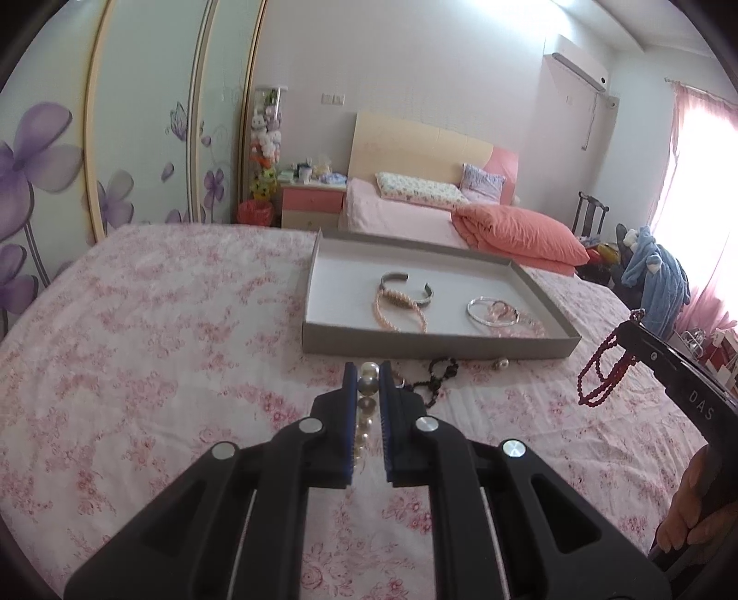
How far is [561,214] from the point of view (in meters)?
2.52

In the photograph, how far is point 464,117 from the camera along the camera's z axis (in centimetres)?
193.7

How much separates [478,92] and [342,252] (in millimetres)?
2405

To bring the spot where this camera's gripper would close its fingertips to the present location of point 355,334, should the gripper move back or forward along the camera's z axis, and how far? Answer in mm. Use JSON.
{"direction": "forward", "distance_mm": 105}

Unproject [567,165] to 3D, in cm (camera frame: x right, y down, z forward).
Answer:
(209.1, -142.9, 217.8)

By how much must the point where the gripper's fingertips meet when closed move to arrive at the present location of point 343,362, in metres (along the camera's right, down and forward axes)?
(-0.022, 0.019, 0.115)

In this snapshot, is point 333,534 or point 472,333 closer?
point 333,534

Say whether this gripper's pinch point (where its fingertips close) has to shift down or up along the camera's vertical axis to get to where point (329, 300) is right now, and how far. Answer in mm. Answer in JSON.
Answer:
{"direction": "up", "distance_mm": 36}

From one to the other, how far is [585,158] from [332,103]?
2.68m

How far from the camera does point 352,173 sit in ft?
6.83

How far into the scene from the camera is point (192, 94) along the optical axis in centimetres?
94.5

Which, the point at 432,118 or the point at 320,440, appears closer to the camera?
the point at 320,440

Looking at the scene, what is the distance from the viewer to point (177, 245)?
363mm

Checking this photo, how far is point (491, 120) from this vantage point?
194.4 cm

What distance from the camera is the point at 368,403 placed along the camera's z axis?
11.6cm

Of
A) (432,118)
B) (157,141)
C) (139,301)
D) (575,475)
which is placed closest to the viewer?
(575,475)

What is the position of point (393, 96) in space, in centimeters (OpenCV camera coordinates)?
(19.8, -161.9, 181.3)

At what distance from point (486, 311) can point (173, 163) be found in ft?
4.81

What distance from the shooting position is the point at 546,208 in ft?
8.10

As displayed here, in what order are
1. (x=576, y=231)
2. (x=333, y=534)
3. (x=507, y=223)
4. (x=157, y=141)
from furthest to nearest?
(x=576, y=231) > (x=507, y=223) > (x=157, y=141) > (x=333, y=534)

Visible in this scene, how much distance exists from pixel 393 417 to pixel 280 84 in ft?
7.97

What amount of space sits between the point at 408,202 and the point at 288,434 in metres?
1.92

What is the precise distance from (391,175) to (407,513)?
7.055ft

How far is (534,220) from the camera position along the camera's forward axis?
127.8 cm

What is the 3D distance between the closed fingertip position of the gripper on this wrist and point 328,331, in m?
0.11

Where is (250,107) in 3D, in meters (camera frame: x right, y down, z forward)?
(-0.897, -1.478, 1.656)
